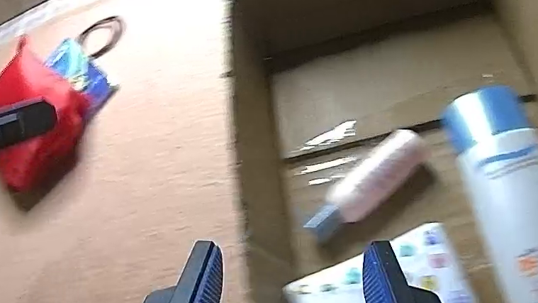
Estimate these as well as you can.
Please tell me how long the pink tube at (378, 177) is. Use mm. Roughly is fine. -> I'd put the pink tube at (378, 177) at 73mm.
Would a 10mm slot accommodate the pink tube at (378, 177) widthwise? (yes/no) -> no
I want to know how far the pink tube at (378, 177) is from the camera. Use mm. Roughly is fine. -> About 214mm from the camera.
